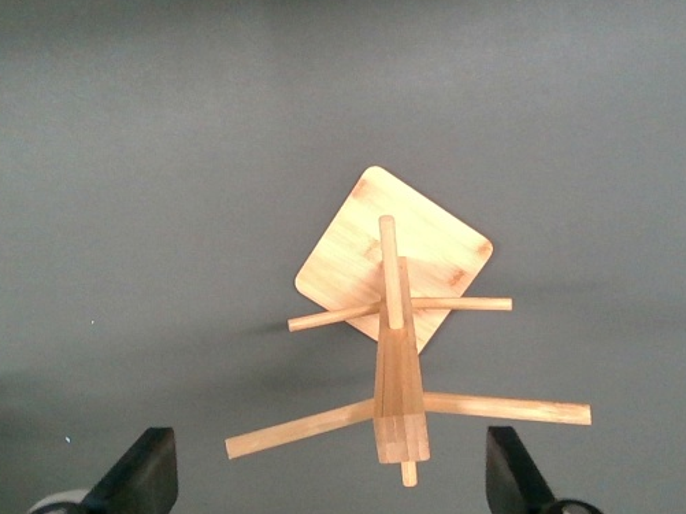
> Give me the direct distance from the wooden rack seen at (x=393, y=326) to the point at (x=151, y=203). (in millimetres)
Roughly 351 millimetres
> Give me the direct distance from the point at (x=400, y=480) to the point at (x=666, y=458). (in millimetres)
Roughly 311 millimetres
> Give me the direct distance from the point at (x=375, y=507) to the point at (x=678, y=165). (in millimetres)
Roughly 518 millimetres
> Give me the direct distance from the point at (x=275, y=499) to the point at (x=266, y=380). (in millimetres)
Roughly 160 millimetres
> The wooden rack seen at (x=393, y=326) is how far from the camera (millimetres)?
Roughly 363 millimetres
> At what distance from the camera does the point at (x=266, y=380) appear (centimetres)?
Roughly 62.2 centimetres
